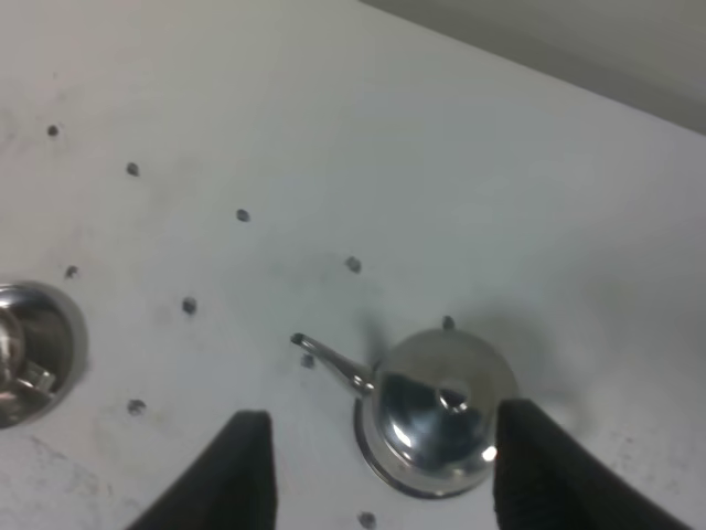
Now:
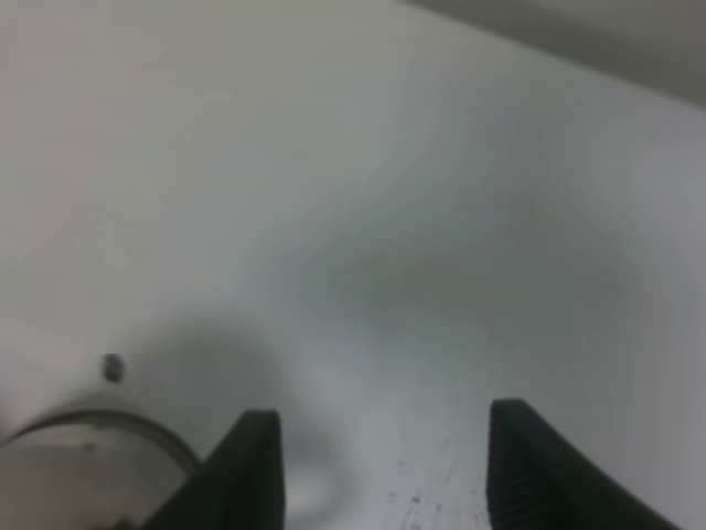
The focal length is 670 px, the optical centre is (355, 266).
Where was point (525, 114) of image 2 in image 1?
out of view
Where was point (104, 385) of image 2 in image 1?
[440, 331]
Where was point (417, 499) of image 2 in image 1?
[630, 440]
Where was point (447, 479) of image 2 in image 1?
[654, 431]
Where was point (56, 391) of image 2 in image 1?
[414, 329]
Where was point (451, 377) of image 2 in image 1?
[663, 366]
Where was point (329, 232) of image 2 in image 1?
[584, 260]
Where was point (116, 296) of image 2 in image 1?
[450, 281]
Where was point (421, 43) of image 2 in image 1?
[660, 145]
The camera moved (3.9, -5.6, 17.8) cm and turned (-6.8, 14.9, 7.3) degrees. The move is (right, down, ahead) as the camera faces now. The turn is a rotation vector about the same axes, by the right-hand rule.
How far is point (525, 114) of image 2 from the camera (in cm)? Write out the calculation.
In image 1: out of view, so can't triangulate
Depth ≈ 33.1 cm
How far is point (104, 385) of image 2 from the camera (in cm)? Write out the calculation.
In image 1: (440, 331)
Lens distortion: small
Without the rotation = (440, 331) rotated by (6.8, -14.9, -7.3) degrees = (268, 251)
Disparity in x = 268 - 104 = 164 px
Pixels from centre = 268 - 355 = -87 px
Depth = (focal length · move right - pixels from centre · move ahead) / disparity = (670 · 3.9 - (-87) · 17.8) / 164 = (2613 - (-1548.6)) / 164 = 4161.6 / 164 = 25.4 cm
